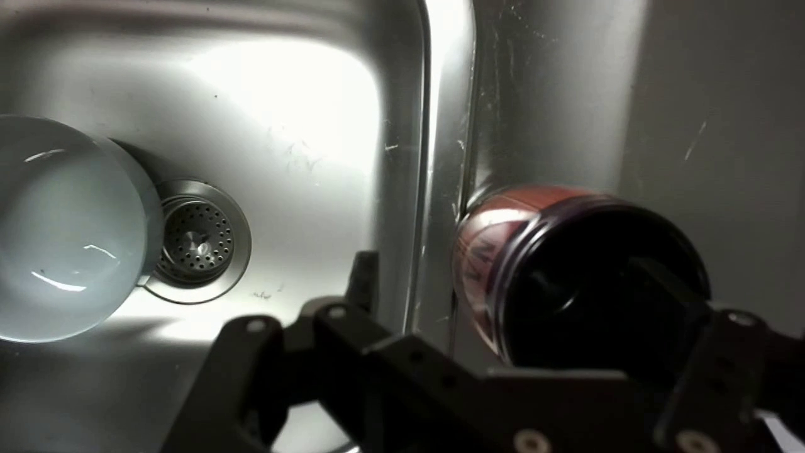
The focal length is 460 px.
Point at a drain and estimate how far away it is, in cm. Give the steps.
Location: (208, 238)
Edge pixels: (193, 302), (208, 184)
Size in the image = √((208 - 193)² + (302 - 184)²) = 119 px
Actual size ≈ 11.4 cm
Distance = focal length × actual size / size in the image = 460 × 11.4 / 119 = 44.1 cm
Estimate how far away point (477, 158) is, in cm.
29.3
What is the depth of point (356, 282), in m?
0.134
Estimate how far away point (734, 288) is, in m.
0.316
